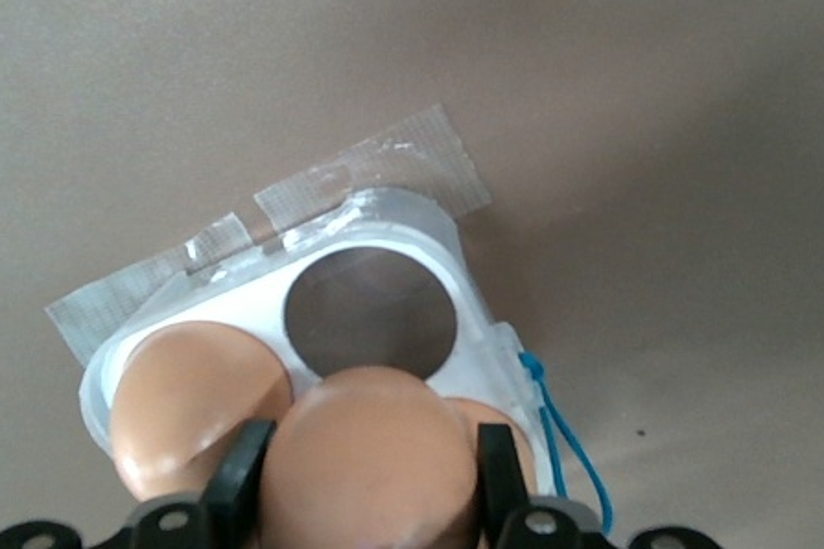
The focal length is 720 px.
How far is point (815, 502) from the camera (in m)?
0.222
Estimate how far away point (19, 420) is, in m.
0.223
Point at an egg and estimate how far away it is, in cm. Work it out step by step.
Location: (367, 516)
Edge pixels: (260, 503), (476, 503)
Apparent size = 476 - 260 = 216 px
Actual size ≈ 4.0 cm
Depth = focal length × actual size / apparent size = 720 × 4.0 / 216 = 13.3 cm
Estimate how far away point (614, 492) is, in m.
0.223
